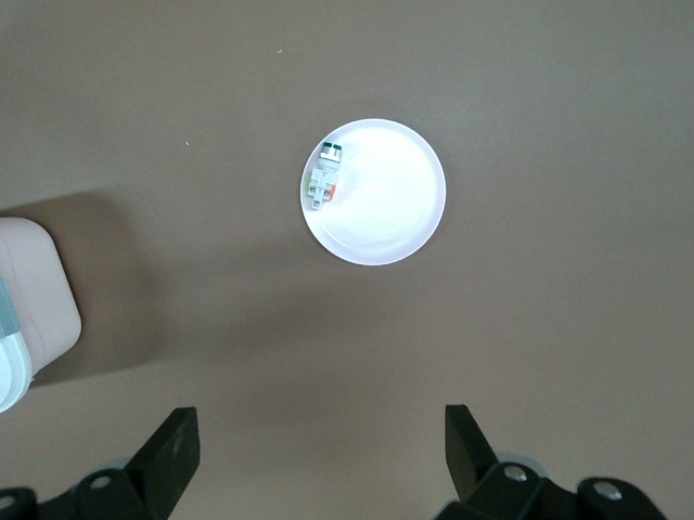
(1) Tell me how to nudge the arm so it's aiming right at the plate located at [384, 211].
[a] right by 6 centimeters, down by 8 centimeters
[b] left by 6 centimeters, up by 8 centimeters
[c] left by 6 centimeters, down by 8 centimeters
[d] right by 6 centimeters, up by 8 centimeters
Solution: [d]
(2) Distance the end effector must still advance to come level with the plate located at [384, 211]?
[a] 40 centimeters
[b] 89 centimeters
[c] 27 centimeters
[d] 60 centimeters
Solution: [a]
